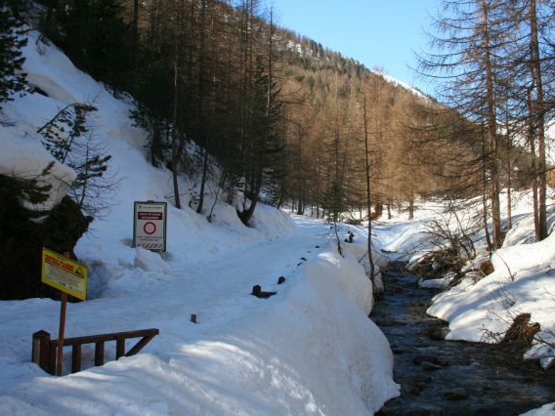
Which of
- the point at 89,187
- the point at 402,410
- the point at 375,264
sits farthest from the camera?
the point at 375,264

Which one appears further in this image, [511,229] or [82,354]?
[511,229]

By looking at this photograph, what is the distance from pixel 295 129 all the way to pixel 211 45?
109 ft

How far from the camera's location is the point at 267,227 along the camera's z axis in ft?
84.4

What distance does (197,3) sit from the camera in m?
20.7

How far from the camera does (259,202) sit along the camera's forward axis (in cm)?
3071

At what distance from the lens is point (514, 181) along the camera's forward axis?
10.2 meters

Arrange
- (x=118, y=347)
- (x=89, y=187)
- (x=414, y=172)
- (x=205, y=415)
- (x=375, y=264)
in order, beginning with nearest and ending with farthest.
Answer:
(x=205, y=415) → (x=118, y=347) → (x=89, y=187) → (x=375, y=264) → (x=414, y=172)

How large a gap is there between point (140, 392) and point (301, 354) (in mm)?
3336

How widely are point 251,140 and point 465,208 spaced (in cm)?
1604

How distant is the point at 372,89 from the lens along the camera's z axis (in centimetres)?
5340

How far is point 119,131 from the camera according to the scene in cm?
2111

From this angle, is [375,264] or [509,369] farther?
[375,264]

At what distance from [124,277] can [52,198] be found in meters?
2.64

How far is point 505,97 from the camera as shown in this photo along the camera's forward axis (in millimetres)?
8586

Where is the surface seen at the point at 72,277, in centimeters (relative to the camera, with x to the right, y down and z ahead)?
(-212, 72, 410)

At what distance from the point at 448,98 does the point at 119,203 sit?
13692 millimetres

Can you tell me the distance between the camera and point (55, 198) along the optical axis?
31.3 feet

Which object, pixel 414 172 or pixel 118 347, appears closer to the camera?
pixel 118 347

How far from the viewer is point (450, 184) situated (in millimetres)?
16464

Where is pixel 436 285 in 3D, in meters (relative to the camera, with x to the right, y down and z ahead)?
(7.51, 3.67, 18.34)

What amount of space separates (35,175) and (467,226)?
19151mm

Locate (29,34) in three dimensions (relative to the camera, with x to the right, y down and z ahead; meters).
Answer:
(-13.76, -9.64, 22.01)
